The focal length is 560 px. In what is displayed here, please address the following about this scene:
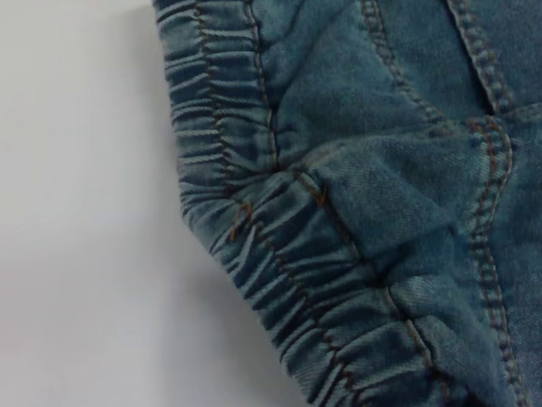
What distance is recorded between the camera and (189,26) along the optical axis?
0.314 m

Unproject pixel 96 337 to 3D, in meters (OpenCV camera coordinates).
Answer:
(-0.086, 0.066, 0.280)

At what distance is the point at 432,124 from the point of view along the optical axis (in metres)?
0.287

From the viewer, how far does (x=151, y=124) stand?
315 millimetres

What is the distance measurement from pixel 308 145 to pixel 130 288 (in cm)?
11.7

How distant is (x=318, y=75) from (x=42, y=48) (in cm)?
16.0

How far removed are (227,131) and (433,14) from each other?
0.428 feet

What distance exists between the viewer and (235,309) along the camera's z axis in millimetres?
288

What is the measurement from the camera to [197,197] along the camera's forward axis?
29.6cm

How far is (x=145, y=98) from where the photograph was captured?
0.319 metres

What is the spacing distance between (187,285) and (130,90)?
116 millimetres

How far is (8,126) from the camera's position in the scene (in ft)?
1.021

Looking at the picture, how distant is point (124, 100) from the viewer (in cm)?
31.8

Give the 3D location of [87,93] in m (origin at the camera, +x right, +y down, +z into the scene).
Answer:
(-0.103, -0.062, 0.318)
